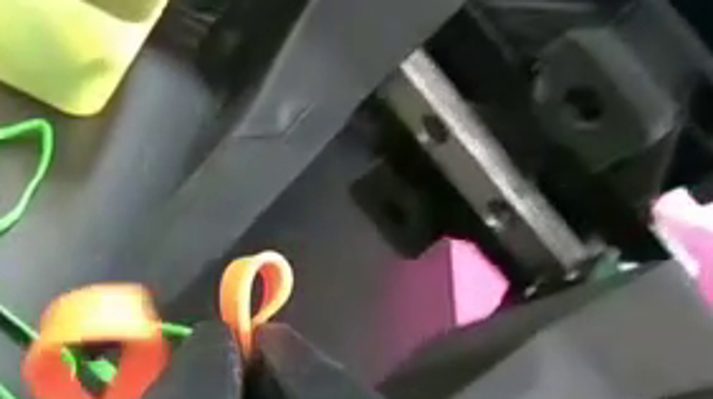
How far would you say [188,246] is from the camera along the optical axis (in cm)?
11.3

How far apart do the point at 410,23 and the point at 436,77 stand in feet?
0.087

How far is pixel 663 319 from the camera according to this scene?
13.6cm

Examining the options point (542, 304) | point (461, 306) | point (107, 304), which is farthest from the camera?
point (461, 306)

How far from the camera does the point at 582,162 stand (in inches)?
5.95

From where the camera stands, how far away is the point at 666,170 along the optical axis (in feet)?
0.504

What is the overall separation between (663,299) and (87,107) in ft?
1.110

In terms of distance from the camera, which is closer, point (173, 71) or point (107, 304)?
point (107, 304)

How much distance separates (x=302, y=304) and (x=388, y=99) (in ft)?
0.849

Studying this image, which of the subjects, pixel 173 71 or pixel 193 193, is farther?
pixel 173 71

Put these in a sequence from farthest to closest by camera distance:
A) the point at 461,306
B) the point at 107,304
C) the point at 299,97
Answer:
the point at 461,306 > the point at 299,97 > the point at 107,304

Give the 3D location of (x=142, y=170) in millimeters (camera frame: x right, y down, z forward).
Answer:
(-110, -15, 413)

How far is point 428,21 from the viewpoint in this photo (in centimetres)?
13.1

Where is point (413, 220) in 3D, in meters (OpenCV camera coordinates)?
(0.011, 0.005, 0.179)

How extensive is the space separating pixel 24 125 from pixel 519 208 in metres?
0.292

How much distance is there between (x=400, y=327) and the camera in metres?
0.433

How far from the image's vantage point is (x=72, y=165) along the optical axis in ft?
1.265

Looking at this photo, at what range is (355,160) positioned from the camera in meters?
0.528

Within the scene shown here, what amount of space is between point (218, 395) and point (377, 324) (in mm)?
350

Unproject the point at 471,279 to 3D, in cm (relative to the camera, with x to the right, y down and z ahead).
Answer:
(5.9, 4.4, 47.0)

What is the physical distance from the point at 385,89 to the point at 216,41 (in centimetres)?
3.3

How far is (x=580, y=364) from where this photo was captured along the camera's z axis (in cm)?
13.5
